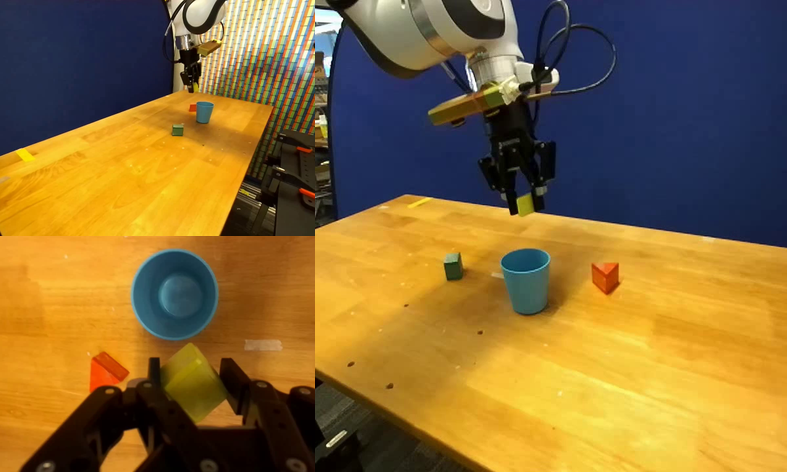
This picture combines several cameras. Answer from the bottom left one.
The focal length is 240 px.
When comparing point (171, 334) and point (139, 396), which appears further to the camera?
point (171, 334)

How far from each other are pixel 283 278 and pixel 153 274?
15.0 centimetres

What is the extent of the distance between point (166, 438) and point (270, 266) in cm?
26.8

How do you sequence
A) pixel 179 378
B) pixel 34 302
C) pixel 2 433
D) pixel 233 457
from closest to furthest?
pixel 233 457
pixel 179 378
pixel 34 302
pixel 2 433

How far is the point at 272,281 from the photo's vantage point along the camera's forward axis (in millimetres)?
284

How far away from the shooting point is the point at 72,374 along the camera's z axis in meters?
0.364

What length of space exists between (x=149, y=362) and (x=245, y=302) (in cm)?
19.3

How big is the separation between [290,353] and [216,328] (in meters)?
0.092

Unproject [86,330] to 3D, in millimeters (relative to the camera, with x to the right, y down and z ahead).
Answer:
(-103, -33, 345)

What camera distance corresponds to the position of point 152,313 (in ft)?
0.926

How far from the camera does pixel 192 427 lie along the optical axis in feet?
0.289

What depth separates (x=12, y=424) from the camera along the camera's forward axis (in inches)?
16.16

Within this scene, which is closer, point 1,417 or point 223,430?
point 223,430

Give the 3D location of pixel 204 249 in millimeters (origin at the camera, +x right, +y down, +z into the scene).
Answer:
(56, -125, 291)

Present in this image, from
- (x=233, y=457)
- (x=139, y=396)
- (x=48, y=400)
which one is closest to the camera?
(x=233, y=457)

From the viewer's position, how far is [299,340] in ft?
0.959

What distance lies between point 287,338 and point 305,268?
0.080 metres

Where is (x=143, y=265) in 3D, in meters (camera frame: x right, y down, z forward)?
(-0.014, -0.085, 0.230)

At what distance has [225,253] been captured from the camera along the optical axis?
28.7 cm

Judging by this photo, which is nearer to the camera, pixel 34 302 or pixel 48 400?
pixel 34 302

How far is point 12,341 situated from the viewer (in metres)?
0.373

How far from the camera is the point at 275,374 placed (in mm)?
307

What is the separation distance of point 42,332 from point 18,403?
136 mm
